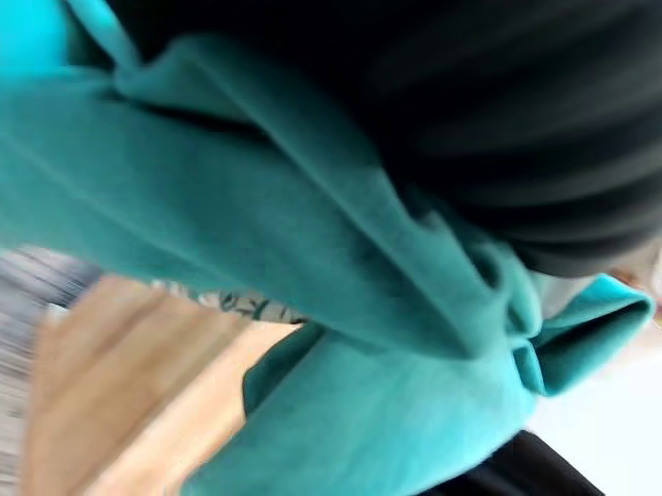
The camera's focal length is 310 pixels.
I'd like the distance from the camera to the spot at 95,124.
About 6.5cm.
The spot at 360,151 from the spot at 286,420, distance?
About 6.8cm.
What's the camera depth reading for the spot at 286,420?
About 8.1cm.
